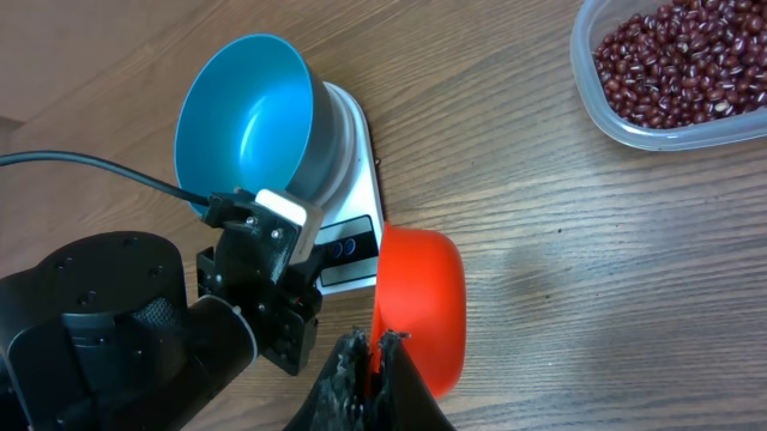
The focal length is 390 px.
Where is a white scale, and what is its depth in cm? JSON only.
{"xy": [350, 196], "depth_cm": 36.5}
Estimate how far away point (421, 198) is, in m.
0.356
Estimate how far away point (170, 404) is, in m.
0.207
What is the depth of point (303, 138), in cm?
37.9
